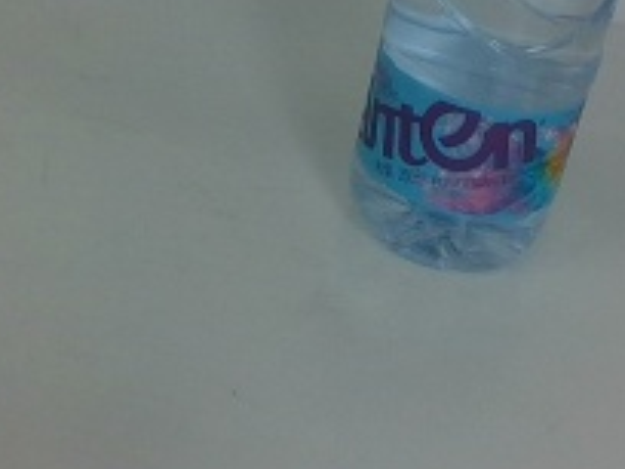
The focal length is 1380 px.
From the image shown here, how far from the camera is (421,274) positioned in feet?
1.404

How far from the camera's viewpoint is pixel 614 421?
38.6 centimetres

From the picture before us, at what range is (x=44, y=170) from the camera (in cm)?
43.6

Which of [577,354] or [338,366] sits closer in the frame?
[338,366]

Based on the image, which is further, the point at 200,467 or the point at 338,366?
the point at 338,366

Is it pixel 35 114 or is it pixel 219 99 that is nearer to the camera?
pixel 35 114

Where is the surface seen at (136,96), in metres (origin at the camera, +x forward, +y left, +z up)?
(0.486, 0.062, 0.049)

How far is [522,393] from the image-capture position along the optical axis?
0.389 meters

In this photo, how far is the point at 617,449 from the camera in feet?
1.235

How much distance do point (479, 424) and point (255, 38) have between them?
0.222m

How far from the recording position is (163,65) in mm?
509

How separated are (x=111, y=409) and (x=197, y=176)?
0.117 metres

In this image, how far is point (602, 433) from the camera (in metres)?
0.382

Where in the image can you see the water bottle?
[488, 16]

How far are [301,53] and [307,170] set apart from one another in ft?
0.291

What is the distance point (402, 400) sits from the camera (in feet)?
1.236

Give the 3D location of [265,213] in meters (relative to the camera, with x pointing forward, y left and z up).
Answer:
(0.440, 0.015, 0.007)

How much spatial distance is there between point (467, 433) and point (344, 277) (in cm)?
7.0
